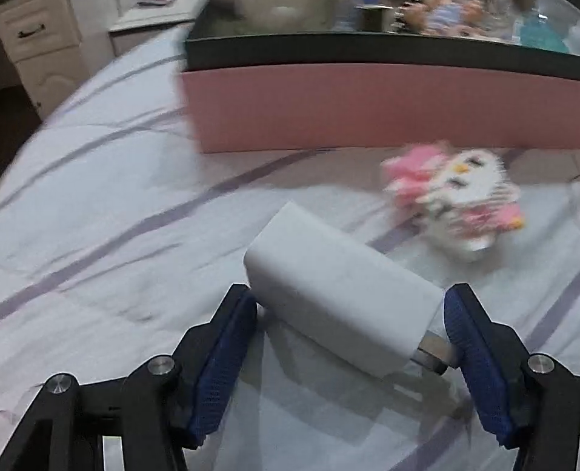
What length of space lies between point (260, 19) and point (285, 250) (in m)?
0.095

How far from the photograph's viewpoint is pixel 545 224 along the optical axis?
132mm

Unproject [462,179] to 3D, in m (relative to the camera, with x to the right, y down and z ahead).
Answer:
(0.061, -0.019, 0.121)

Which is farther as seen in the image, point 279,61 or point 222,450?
point 279,61

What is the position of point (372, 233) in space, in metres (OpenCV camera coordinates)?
(0.031, -0.001, 0.137)

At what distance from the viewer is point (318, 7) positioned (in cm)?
13.2

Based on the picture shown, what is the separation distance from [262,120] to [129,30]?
3.300 ft

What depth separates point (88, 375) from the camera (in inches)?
4.30

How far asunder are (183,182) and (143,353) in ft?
0.246

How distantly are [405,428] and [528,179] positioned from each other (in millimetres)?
124

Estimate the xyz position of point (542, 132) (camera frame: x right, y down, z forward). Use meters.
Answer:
(0.125, -0.049, 0.150)

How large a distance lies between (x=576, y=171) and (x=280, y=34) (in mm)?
157

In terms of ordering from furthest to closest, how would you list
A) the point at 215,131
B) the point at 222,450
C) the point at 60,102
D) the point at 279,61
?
the point at 60,102 > the point at 215,131 > the point at 279,61 > the point at 222,450

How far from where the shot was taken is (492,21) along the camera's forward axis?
0.513ft

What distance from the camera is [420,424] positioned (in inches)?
3.83

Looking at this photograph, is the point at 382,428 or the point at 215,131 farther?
the point at 215,131

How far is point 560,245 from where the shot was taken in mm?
125

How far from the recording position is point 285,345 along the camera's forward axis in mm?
115

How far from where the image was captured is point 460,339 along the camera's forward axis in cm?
9.2

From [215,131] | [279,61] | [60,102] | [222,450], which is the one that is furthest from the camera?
[60,102]

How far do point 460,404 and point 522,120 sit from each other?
130 mm

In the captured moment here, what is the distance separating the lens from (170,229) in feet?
0.469

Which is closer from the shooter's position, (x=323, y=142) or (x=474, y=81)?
(x=474, y=81)
